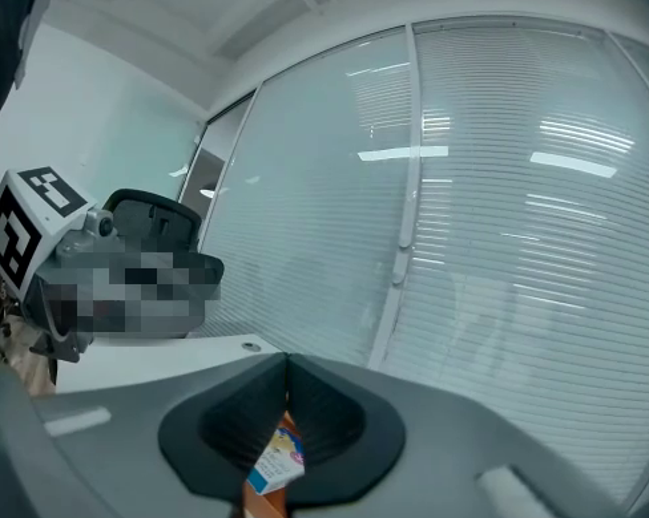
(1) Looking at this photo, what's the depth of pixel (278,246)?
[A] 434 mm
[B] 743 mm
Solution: [B] 743 mm
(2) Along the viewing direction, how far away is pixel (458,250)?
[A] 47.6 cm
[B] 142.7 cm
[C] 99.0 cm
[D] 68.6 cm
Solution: [A] 47.6 cm
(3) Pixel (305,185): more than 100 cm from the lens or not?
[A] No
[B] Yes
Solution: [A] No
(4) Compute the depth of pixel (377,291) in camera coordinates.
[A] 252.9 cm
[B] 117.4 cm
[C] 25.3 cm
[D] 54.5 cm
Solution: [D] 54.5 cm
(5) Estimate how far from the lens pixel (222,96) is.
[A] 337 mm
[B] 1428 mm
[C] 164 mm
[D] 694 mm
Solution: [B] 1428 mm
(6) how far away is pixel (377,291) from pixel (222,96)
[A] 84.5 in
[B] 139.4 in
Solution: [A] 84.5 in
